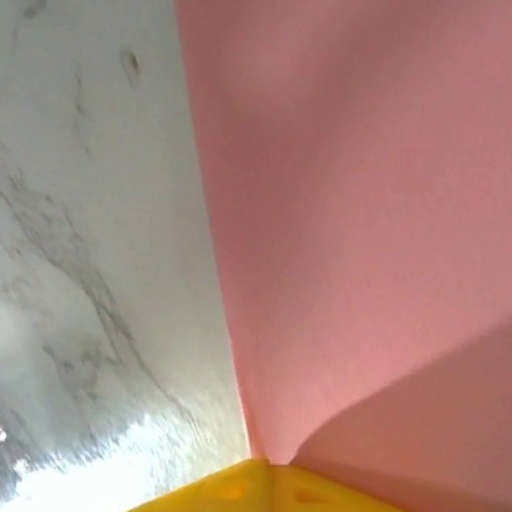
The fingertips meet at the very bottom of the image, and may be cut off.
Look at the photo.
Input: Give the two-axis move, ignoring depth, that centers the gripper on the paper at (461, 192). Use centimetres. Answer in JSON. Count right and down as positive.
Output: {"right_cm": 1.9, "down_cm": -5.4}
